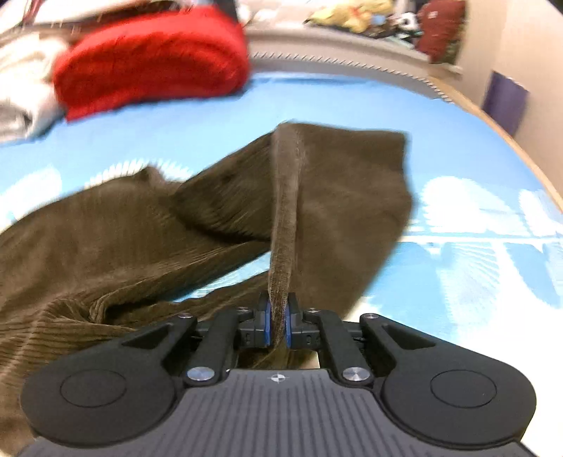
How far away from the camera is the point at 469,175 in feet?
1.448

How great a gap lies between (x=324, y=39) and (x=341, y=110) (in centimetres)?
59.6

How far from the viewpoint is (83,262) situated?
0.268m

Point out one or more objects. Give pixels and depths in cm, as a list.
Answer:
- pants (105, 246): 28.7 cm
- folded red blanket (154, 56): 46.4 cm

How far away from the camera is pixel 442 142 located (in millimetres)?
519

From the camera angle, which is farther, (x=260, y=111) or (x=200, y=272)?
(x=260, y=111)

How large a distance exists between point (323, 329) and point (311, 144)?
31.6 cm

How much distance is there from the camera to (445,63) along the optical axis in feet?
2.737

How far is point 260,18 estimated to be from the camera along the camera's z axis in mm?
819

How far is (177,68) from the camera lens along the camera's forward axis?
0.506m

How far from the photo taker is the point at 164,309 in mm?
234

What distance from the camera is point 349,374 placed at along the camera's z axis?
5.6 centimetres

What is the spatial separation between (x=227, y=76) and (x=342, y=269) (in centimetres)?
55.5

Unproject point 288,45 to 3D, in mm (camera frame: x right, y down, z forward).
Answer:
(35, -801, 885)

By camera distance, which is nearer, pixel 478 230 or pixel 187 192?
pixel 187 192

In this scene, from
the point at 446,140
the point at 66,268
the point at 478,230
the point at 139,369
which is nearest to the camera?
the point at 139,369

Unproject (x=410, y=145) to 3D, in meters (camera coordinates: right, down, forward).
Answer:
(0.282, -0.198, 0.492)

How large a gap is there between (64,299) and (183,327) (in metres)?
0.233
